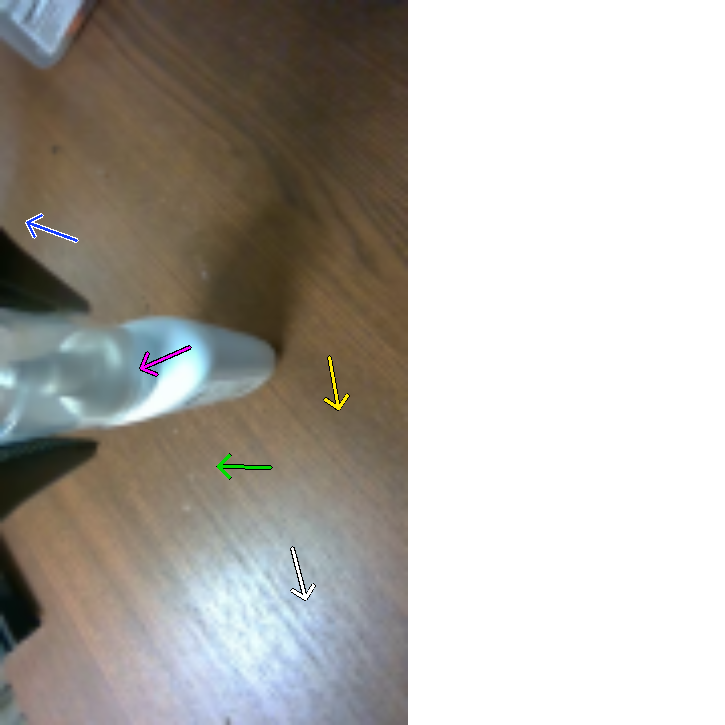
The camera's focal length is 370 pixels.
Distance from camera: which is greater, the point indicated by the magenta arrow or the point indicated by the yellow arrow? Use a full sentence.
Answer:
Looking at the point indicated by the magenta arrow and the point indicated by the yellow arrow, the one further back is the point indicated by the yellow arrow.
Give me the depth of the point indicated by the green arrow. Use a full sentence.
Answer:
The distance from the camera to the point indicated by the green arrow is 20.7 cm.
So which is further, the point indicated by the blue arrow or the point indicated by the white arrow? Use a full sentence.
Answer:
Between the point indicated by the white arrow and the point indicated by the blue arrow, the one that lies farther from the camera is the point indicated by the blue arrow.
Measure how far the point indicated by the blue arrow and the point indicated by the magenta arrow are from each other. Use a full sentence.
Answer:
distance from the point indicated by the blue arrow to the point indicated by the magenta arrow is roughly 22.5 cm
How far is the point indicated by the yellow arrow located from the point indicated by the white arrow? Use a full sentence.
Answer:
A string stretched from the point indicated by the yellow arrow to the point indicated by the white arrow would measure 10.0 cm.
